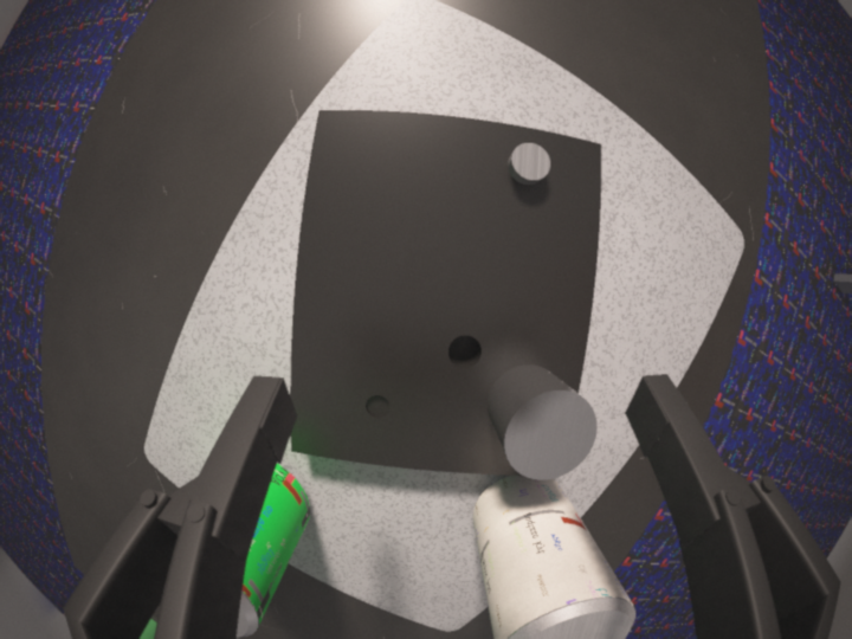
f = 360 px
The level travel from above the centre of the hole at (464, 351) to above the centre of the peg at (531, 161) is 105 mm.
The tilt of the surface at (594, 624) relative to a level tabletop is 0 deg.
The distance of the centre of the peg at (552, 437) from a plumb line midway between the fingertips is 53 mm.
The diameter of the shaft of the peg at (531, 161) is 21 mm.
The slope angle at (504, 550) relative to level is 90 deg.
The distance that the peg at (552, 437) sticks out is 47 mm.
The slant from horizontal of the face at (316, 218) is 0 deg.
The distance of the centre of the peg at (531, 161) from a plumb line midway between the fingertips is 106 mm.
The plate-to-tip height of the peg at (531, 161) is 10 mm.
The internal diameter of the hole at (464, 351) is 18 mm.
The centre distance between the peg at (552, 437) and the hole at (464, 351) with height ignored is 45 mm.
